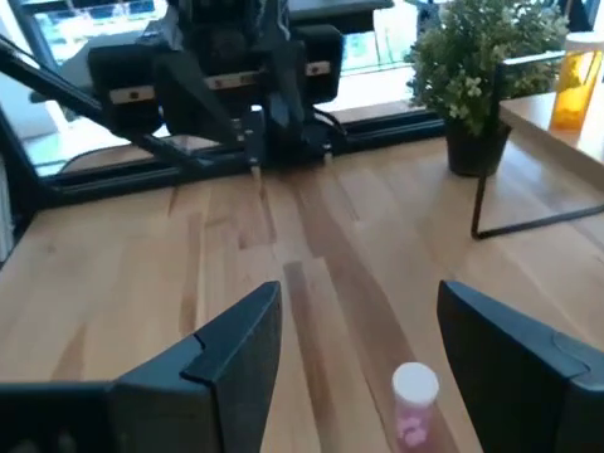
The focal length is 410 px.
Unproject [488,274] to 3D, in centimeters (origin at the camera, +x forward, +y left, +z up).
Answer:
(38.1, -18.0, -4.7)

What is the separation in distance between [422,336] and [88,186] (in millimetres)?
497

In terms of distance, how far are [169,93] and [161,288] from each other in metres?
0.224

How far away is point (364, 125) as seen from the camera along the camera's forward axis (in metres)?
0.654

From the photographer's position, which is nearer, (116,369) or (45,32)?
(116,369)

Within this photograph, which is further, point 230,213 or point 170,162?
point 170,162

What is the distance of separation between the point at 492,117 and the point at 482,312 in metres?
0.335

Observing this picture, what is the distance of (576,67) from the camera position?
26.2 centimetres

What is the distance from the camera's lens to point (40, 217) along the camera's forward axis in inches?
22.54

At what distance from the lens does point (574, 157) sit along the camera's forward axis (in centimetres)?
26.2

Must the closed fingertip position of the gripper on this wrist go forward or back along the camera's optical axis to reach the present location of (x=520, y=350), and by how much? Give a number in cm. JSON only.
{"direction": "back", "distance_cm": 4.1}

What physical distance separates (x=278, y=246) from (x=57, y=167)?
1.339 ft

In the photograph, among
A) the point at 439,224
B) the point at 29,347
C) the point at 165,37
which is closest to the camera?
the point at 165,37

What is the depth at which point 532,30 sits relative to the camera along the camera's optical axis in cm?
39.0

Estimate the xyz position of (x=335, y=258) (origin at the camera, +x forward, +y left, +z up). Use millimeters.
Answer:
(428, -36, -34)

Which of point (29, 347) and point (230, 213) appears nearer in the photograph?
point (29, 347)

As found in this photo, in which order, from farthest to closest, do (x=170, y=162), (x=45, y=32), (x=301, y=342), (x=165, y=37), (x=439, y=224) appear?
(x=45, y=32)
(x=170, y=162)
(x=439, y=224)
(x=301, y=342)
(x=165, y=37)

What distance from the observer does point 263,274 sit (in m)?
0.422

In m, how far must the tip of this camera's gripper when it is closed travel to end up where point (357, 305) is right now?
0.271

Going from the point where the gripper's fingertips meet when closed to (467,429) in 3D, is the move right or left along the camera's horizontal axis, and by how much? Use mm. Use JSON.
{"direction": "right", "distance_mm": 95}

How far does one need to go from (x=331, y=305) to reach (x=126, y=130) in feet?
0.727

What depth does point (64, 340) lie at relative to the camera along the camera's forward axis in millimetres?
383

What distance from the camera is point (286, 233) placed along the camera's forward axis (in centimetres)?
47.4

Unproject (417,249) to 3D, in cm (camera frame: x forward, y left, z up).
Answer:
(42.3, -12.2, -2.5)

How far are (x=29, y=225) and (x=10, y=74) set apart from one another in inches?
7.40

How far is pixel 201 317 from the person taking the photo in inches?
15.11

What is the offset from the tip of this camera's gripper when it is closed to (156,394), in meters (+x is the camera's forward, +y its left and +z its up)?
(-0.064, 0.033, 0.001)
